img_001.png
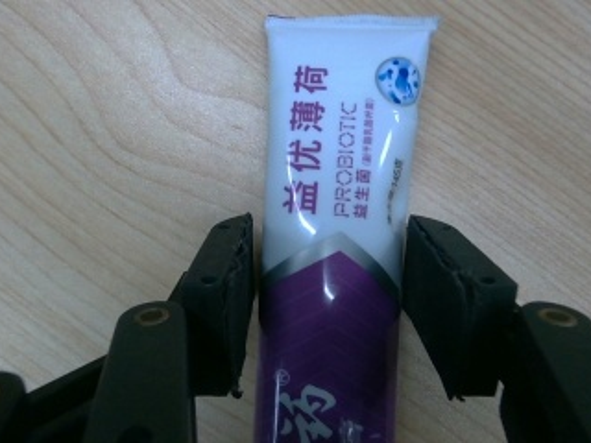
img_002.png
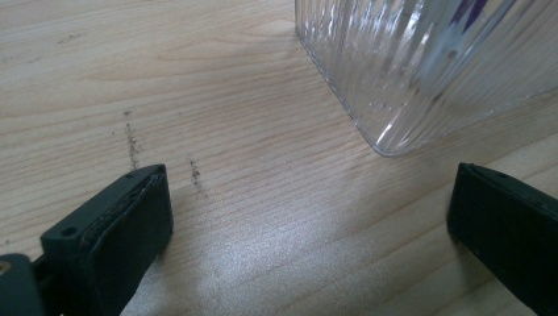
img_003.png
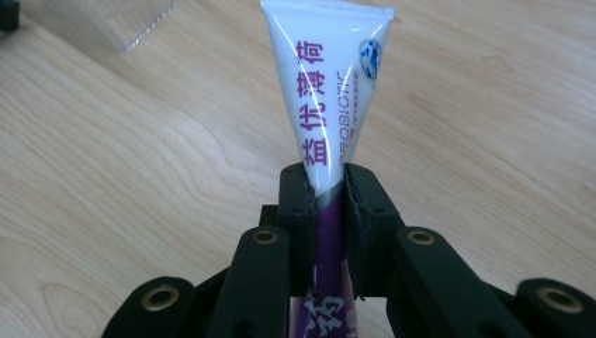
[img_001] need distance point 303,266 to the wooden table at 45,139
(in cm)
Roughly 8.4 centimeters.
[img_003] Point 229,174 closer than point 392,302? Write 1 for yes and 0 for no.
0
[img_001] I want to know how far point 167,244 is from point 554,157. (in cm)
Roughly 11.2 centimeters.
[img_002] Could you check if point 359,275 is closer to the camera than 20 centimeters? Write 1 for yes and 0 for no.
1
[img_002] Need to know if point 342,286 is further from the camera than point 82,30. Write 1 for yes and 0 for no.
0
